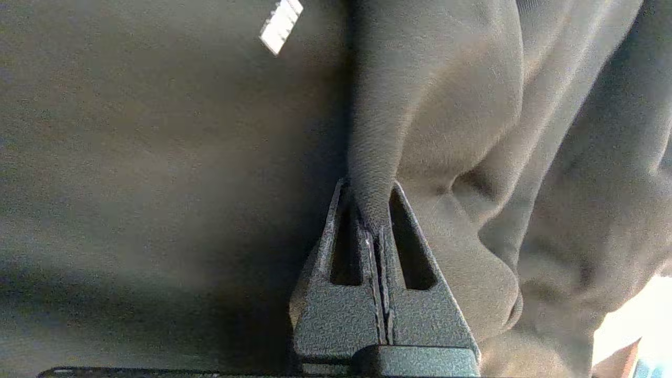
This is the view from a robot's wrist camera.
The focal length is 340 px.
Given the point at (481,209) and the point at (272,276), return the one closer to the camera.
Answer:
The point at (272,276)
Give me the range from the camera to the point at (182,270).
Answer:
4.7 inches
What is the true 3D distance from the point at (481,209) to the point at (270,95)?
Answer:
4.7 inches
